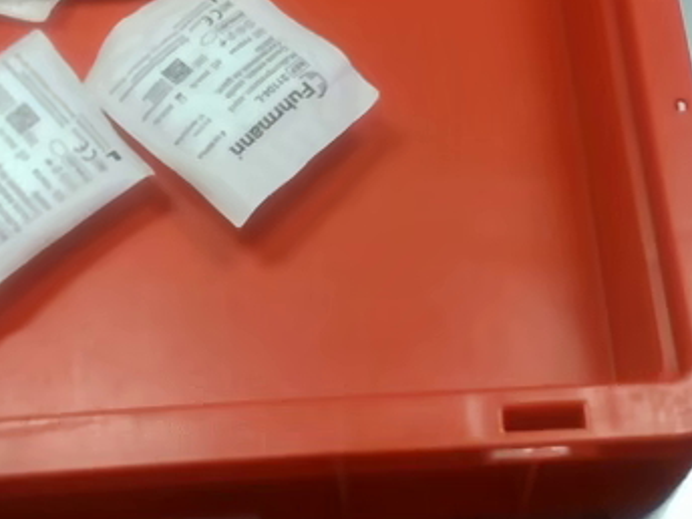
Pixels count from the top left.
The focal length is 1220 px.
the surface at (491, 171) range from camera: 43 cm
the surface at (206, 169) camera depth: 41 cm
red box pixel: (274, 433)
